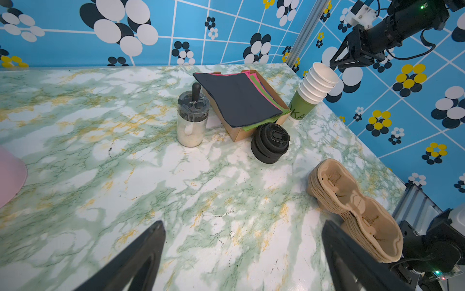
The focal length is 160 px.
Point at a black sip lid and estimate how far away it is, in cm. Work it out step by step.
Location: (270, 141)
Edge pixels: (254, 135), (286, 151)
Span in pixels = √((286 − 254)² + (151 − 135)²) = 36 px
True span ≈ 9.0 cm
Distance from the camera = focal length × true span ÷ span in pixels = 160 × 9.0 ÷ 36 = 40.0 cm
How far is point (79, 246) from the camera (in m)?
0.24
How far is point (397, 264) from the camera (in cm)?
36.2
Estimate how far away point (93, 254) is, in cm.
23.8
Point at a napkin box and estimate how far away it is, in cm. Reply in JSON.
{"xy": [238, 133], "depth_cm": 41.4}
